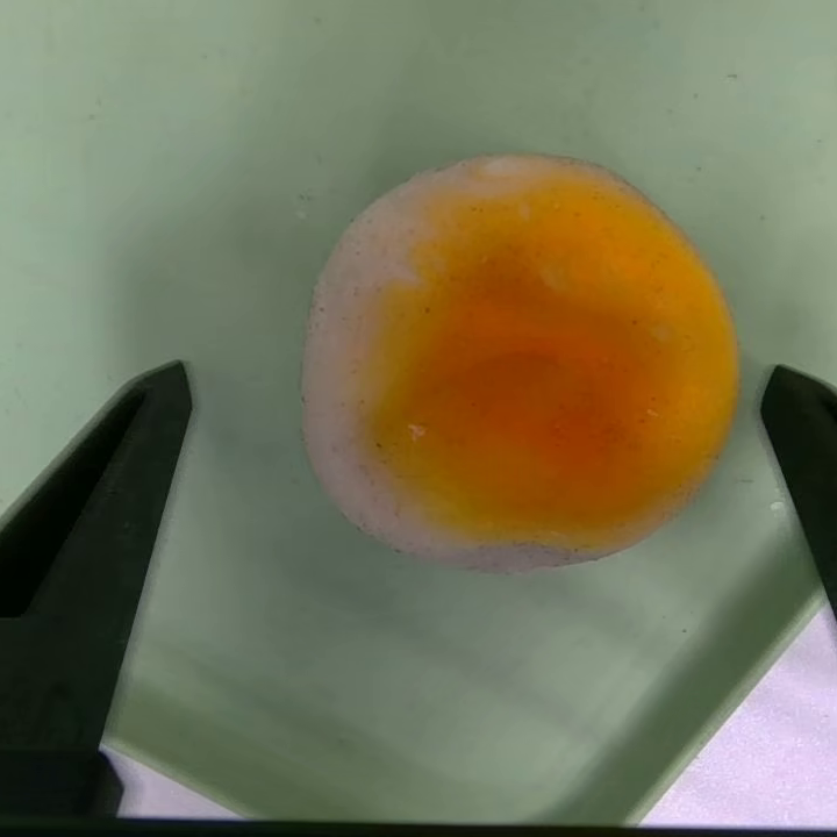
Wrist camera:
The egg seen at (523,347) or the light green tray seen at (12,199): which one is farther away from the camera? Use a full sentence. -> Given the egg seen at (523,347) and the light green tray seen at (12,199), the farther one from the lens is the light green tray.
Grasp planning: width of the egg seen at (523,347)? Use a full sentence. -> Edge to edge, the egg seen at (523,347) spans 6.3 cm.
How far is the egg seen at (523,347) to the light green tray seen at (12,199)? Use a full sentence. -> The light green tray seen at (12,199) lies at a distance from the egg seen at (523,347) of about 9.8 cm.
